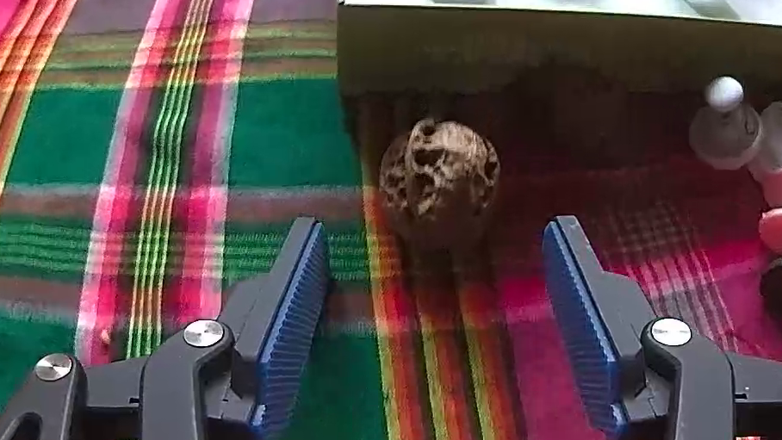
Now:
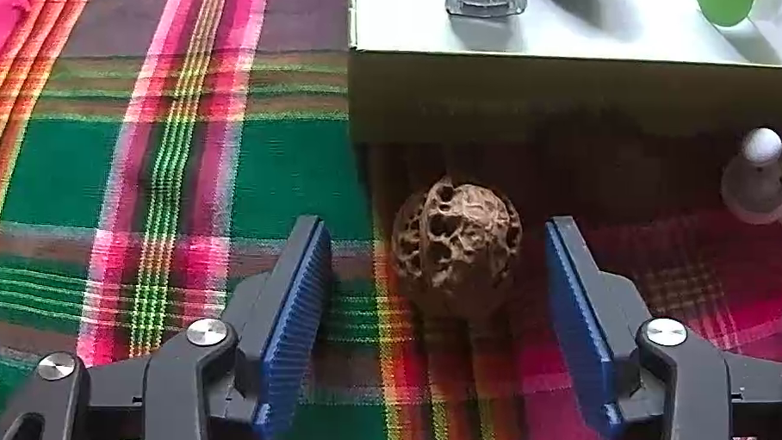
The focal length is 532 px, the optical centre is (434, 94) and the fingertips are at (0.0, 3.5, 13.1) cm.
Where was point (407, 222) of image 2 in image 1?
[393, 159]
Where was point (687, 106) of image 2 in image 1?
[655, 62]
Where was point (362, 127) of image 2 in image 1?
[349, 80]
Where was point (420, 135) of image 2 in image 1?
[404, 85]
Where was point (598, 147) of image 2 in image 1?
[570, 101]
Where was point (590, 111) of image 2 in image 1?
[562, 67]
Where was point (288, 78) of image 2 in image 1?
[279, 44]
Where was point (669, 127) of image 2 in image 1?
[638, 83]
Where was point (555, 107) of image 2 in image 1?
[526, 58]
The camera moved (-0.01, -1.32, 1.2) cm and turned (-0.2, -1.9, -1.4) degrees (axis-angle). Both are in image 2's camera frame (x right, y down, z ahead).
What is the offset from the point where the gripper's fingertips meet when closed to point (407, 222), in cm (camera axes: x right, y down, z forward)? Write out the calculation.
In image 1: (393, 159)
Lens distortion: small
Without the rotation = (393, 159) rotated by (0.2, 1.9, 1.4) degrees = (409, 156)
Parallax in y = 156 - 222 = -66 px
Pixels from centre = 156 - 94 = 62 px
Depth = (focal length * move down - pixels from centre * move ahead) / parallax = (532 * (-1.32) - 62 * 1.2) / (-66) = (-702.24 - 74.4) / (-66) = -776.64 / (-66) = 11.8 cm
Right of the camera = (x - centre x) * depth / focal length = (407 - 434) * 11.8 / 532 = -0.6 cm
Down from the camera = (y - centre y) * depth / focal length = (222 - 94) * 11.8 / 532 = 2.8 cm
From the fingertips = (right, down, depth) - fingertips = (-0.6, 2.8, 11.8) - (0.0, 3.5, 13.1) = (-0.6, -0.7, -1.3) cm
Would the fingertips close on that exact spot? yes
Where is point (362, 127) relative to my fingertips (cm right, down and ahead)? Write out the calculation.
In image 1: (349, 80)
Lens distortion: small
Without the rotation = (349, 80) rotated by (0.2, 1.9, 1.4) degrees = (367, 76)
Parallax in y = 76 - 127 = -51 px
Pixels from centre = 76 - 94 = -18 px
Depth = (focal length * move down - pixels from centre * move ahead) / parallax = (532 * (-1.32) - (-18) * 1.2) / (-51) = (-702.24 - (-21.6)) / (-51) = -680.64 / (-51) = 13.3 cm
Right of the camera = (x - centre x) * depth / focal length = (362 - 434) * 13.3 / 532 = -1.8 cm
Down from the camera = (y - centre y) * depth / focal length = (127 - 94) * 13.3 / 532 = 0.8 cm
From the fingertips = (right, down, depth) - fingertips = (-1.8, 0.8, 13.3) - (0.0, 3.5, 13.1) = (-1.8, -2.7, 0.2) cm
Would the fingertips close on that exact spot? no
